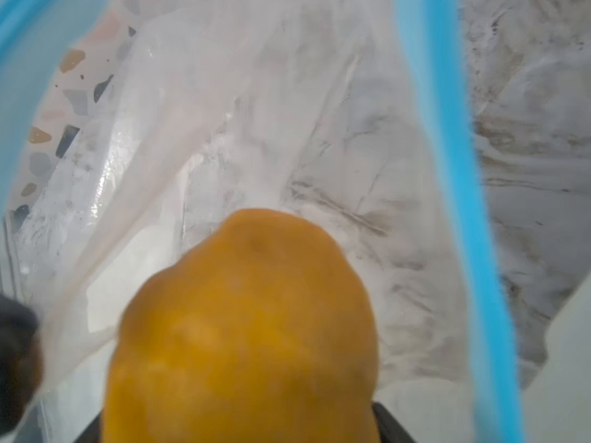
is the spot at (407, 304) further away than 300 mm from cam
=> No
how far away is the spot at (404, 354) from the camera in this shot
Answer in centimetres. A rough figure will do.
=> About 20 cm
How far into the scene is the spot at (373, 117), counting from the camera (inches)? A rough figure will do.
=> About 10 in
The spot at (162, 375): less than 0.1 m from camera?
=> Yes
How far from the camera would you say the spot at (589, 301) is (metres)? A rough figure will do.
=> About 0.17 m
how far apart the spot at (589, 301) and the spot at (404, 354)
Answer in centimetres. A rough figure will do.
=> About 8 cm
